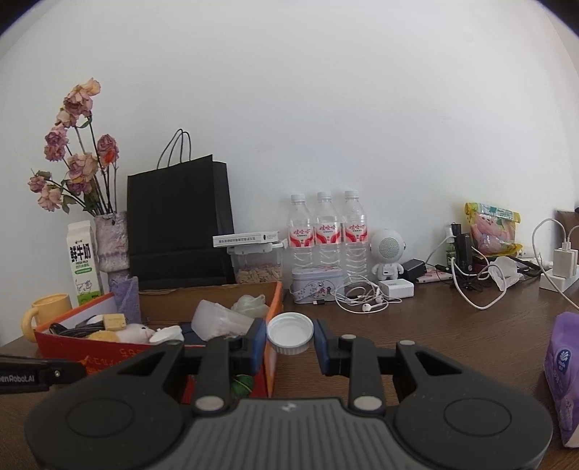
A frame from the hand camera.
> how far away is the white cap at (290, 332) from the camera in this shot
(A) 12.7 centimetres
(B) 6.4 centimetres
(A)
> Which has the lower depth value, the wooden table at (452, 325) or the spot at (159, 187)?
(A) the wooden table at (452, 325)
(B) the spot at (159, 187)
(A)
> If you measured straight from the spot at (469, 157) to the spot at (390, 129) with a ruler, what would you get?
(A) 25.2 centimetres
(B) 54.5 centimetres
(A)
> I need to know which is nearer the camera, the spot at (353, 322) or the spot at (371, 261).
(A) the spot at (371, 261)
(B) the spot at (353, 322)
(B)
> Could you estimate how far the spot at (390, 129) is from the camera?
(A) 207.4 centimetres
(B) 384.5 centimetres
(C) 60.4 centimetres
(D) 111.9 centimetres
(C)
> Depth to the spot at (459, 242), please.
(A) 86.4 centimetres
(B) 57.9 centimetres
(B)
> What is the distance between the white cap at (290, 332) and the wooden table at (452, 325), measured point to point?
(A) 33.2 centimetres
(B) 51.9 centimetres
(A)
> how far between the spot at (159, 187) and the spot at (371, 261)
(A) 82.7 centimetres
(B) 53.1 centimetres
(C) 128.8 centimetres
(D) 34.1 centimetres
(B)
